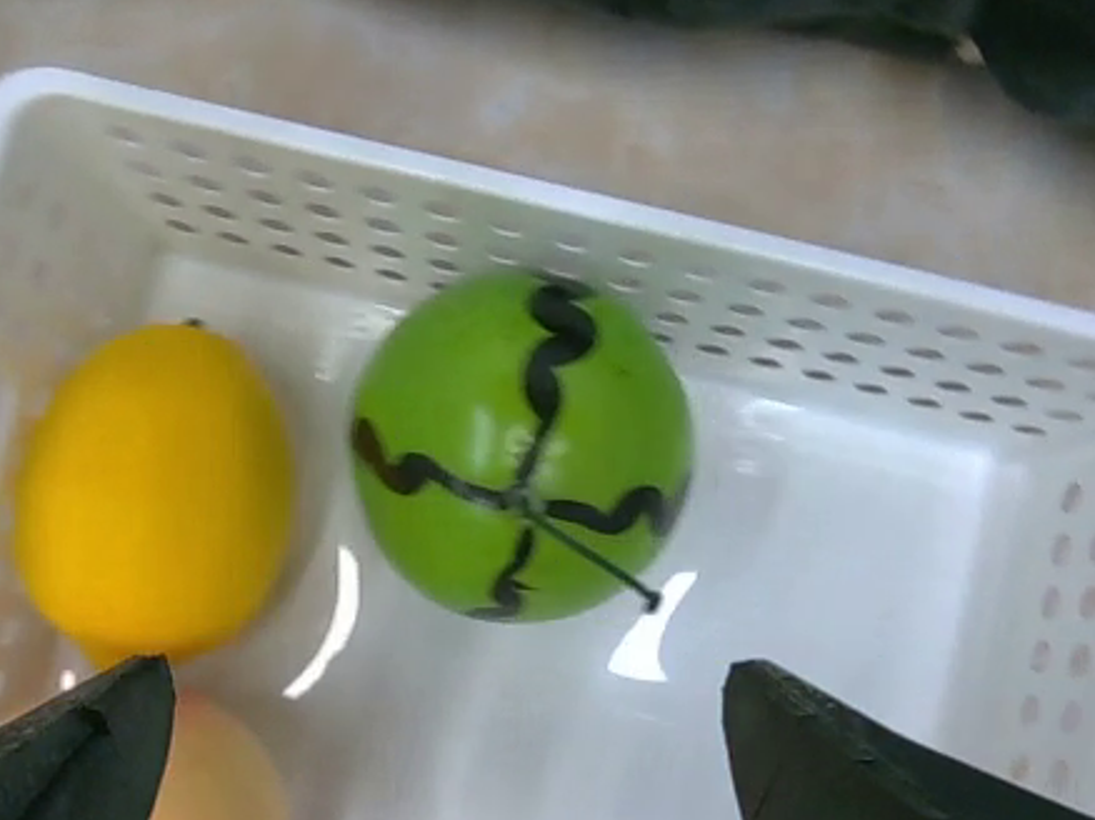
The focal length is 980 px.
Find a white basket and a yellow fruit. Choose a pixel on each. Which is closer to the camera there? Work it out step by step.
White basket: at (978, 508), depth ≈ 28.3 cm
Yellow fruit: at (156, 491), depth ≈ 22.1 cm
Compare the depths: 22.1 < 28.3
Answer: yellow fruit
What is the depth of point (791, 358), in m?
0.262
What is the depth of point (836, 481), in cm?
28.3
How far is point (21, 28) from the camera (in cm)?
29.6
